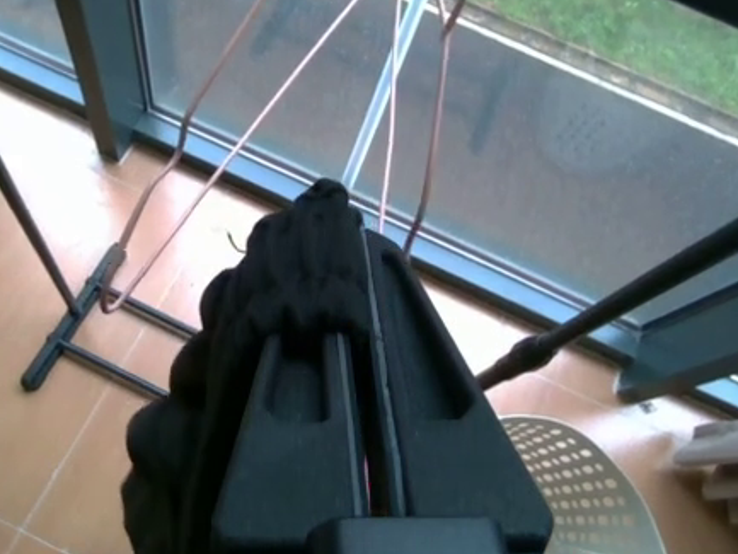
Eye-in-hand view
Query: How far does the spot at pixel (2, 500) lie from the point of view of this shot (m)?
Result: 1.061
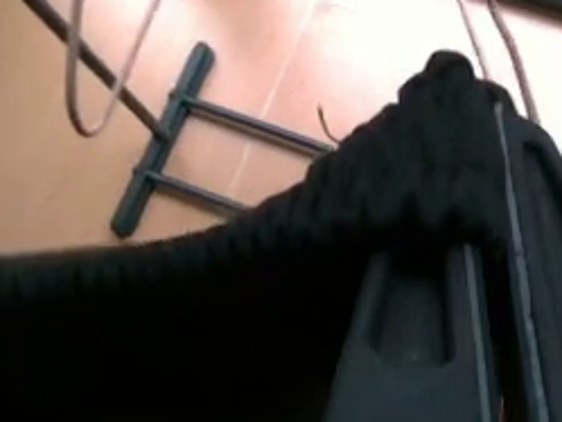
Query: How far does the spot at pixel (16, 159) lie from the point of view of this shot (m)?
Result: 1.507
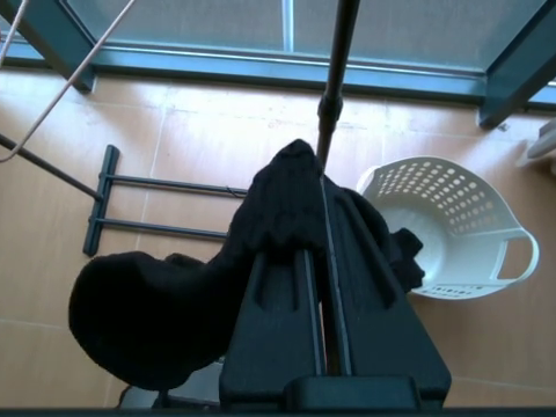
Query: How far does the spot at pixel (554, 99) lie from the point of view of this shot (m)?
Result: 1.273
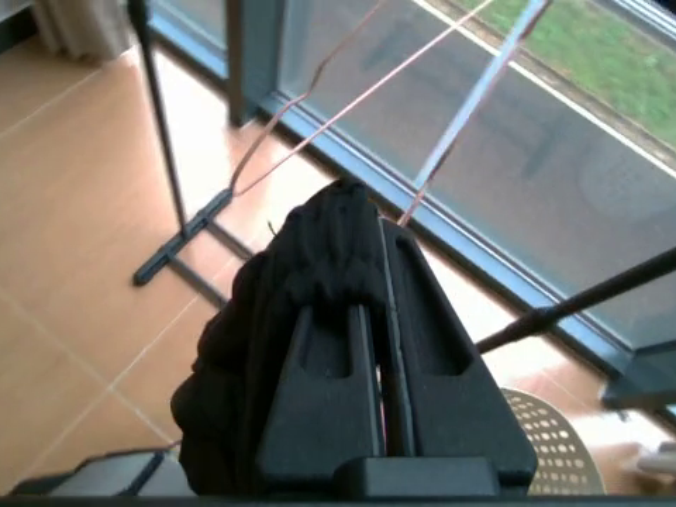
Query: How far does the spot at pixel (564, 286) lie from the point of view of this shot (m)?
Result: 1.414
